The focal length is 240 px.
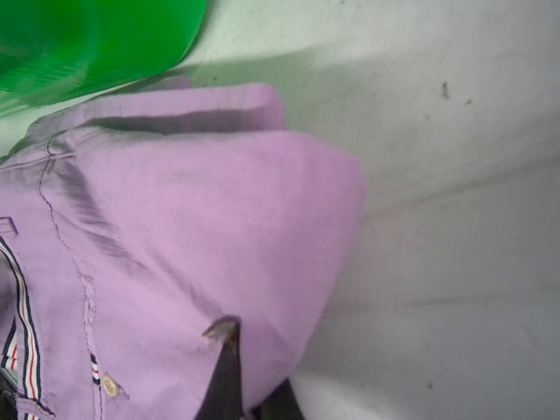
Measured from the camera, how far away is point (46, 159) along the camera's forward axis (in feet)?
0.382

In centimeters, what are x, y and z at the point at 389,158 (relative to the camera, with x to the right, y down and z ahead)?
(3.6, -1.6, 8.4)

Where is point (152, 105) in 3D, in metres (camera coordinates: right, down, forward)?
(-0.055, -0.042, 0.096)

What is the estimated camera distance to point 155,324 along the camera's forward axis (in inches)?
4.25

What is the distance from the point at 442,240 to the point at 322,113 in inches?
2.19

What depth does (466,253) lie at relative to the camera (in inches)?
3.12

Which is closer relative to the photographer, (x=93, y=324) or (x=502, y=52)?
(x=502, y=52)

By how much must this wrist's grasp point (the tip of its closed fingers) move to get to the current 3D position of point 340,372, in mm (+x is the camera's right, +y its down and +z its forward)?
(35, 11, 5)

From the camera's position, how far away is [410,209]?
8.3 cm

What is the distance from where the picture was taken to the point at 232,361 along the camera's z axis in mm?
73

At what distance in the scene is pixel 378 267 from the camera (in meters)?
0.090

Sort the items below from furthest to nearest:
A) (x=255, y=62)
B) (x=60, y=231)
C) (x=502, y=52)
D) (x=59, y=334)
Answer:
(x=59, y=334)
(x=60, y=231)
(x=255, y=62)
(x=502, y=52)

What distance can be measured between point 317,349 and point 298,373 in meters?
0.016

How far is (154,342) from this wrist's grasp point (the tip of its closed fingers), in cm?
5.6

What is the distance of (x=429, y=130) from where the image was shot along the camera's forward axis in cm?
7.9

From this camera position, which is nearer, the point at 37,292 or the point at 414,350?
the point at 414,350

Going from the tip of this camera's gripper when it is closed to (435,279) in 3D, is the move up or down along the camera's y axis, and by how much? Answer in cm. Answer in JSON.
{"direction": "up", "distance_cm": 3.0}

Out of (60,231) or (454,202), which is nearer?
(454,202)

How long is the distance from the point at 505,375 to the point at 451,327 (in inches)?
0.67

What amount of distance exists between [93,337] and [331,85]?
0.183m

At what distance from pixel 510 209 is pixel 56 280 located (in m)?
0.229

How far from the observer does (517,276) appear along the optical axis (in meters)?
0.076

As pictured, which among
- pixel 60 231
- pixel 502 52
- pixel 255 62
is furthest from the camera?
pixel 60 231

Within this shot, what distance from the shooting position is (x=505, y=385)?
7.9 centimetres

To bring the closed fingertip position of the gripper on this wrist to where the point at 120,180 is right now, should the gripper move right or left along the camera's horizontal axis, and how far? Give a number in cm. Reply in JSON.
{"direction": "left", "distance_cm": 5.8}

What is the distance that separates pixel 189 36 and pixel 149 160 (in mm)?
53

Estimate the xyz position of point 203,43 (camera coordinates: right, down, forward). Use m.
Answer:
(-0.034, -0.069, 0.101)
